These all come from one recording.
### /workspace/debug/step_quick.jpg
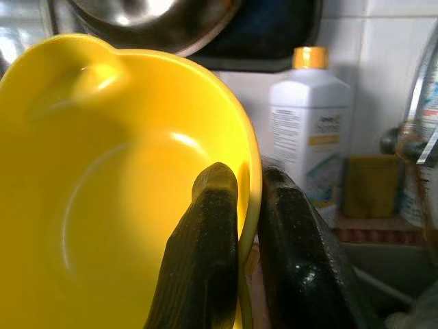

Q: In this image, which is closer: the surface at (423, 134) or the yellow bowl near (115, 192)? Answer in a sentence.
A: Of the surface at (423, 134) and the yellow bowl near (115, 192), the camera is closer to the yellow bowl near (115, 192).
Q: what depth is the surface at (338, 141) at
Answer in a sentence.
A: The camera sees the surface at (338, 141) at a depth of 0.314m.
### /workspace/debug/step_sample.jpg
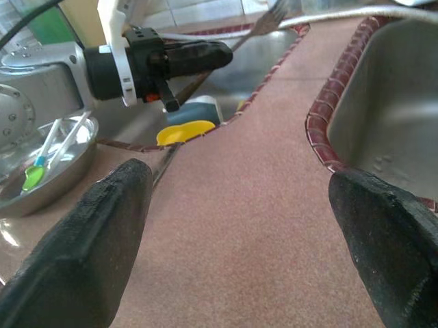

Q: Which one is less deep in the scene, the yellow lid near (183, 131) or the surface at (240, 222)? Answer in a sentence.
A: Comparing the yellow lid near (183, 131) with the surface at (240, 222), the nearer to the camera is the surface at (240, 222).
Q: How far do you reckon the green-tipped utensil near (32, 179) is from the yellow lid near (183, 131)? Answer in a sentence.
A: The distance from the green-tipped utensil near (32, 179) to the yellow lid near (183, 131) is 0.269m.
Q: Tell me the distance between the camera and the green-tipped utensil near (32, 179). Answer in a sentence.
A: Looking through the camera, the green-tipped utensil near (32, 179) is about 0.249m away.
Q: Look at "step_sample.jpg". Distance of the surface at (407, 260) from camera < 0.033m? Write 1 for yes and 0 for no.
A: 0
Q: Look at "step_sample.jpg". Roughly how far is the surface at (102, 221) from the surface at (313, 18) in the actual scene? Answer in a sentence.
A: The distance of the surface at (102, 221) from the surface at (313, 18) is about 0.410m.
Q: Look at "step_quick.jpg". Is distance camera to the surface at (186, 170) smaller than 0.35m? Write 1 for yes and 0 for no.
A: 1
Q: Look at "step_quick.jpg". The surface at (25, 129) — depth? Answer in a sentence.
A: The distance between the camera and the surface at (25, 129) comes out to 0.138m.
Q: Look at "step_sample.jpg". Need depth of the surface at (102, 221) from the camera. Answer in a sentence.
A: The distance between the camera and the surface at (102, 221) comes out to 0.064m.
